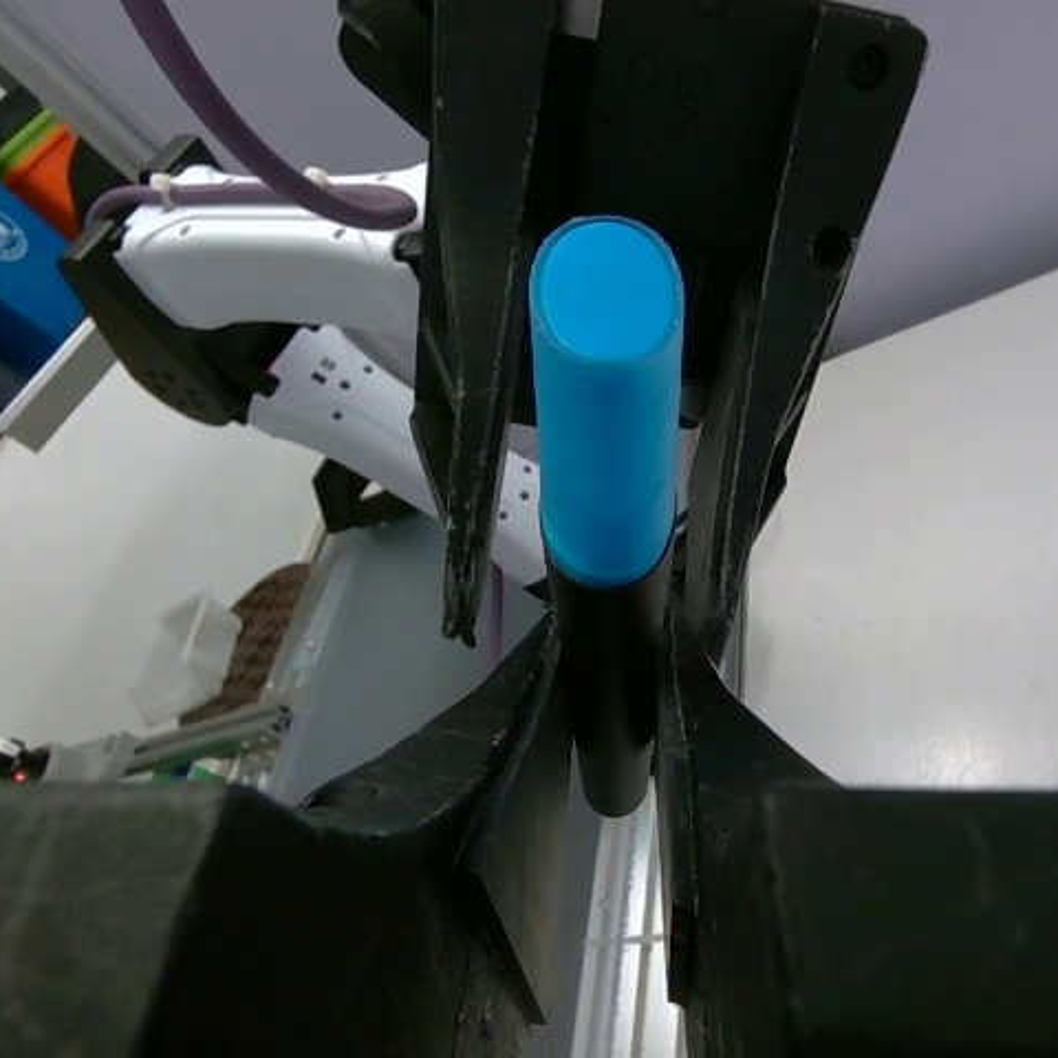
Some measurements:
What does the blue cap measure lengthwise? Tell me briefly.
Around 42 millimetres, longest side.
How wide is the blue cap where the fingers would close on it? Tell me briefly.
roughly 14 millimetres
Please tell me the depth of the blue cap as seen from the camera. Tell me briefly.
Approximately 82 millimetres.
